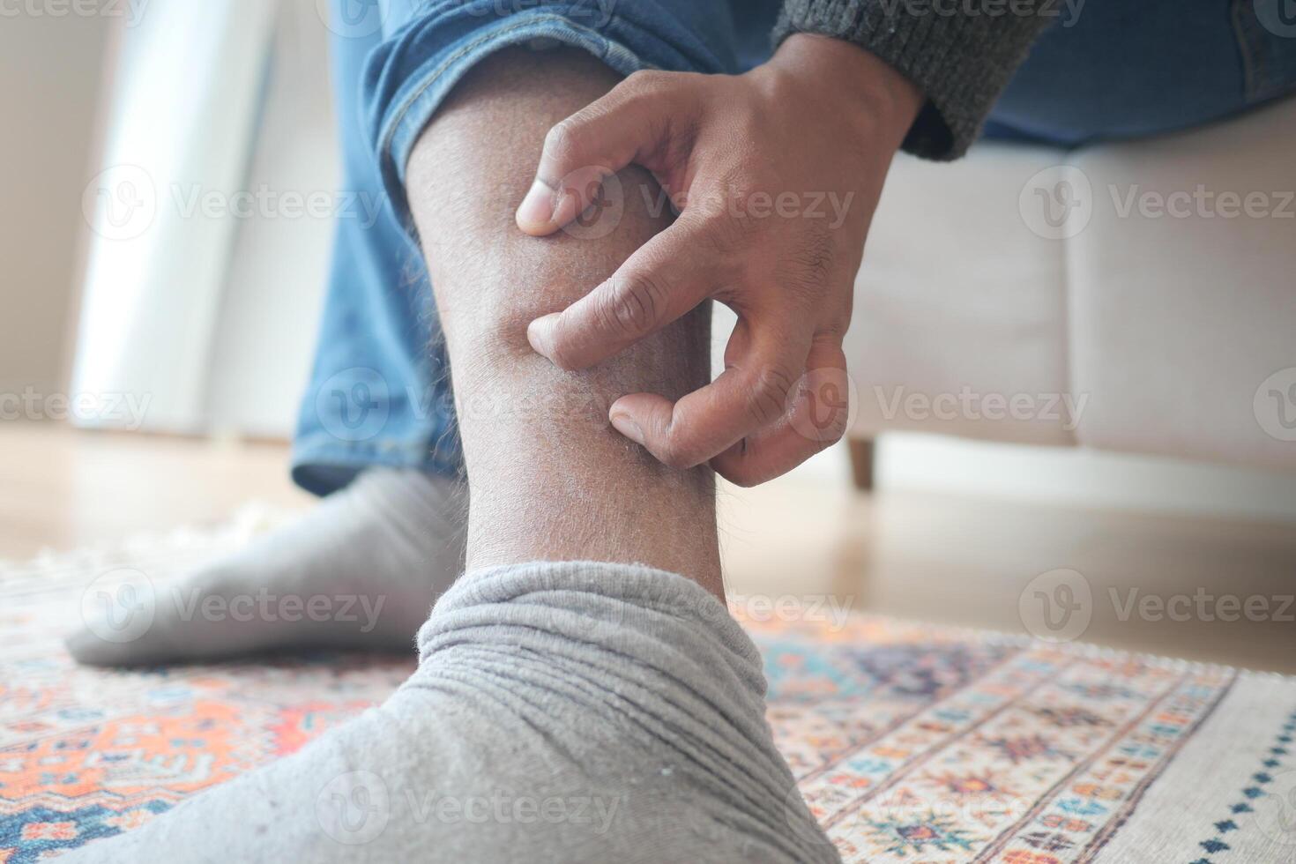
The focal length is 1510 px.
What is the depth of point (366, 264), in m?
0.784
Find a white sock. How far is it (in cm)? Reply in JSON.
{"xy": [305, 579], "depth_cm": 73.8}
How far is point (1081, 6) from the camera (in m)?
0.660
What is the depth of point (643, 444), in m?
0.422
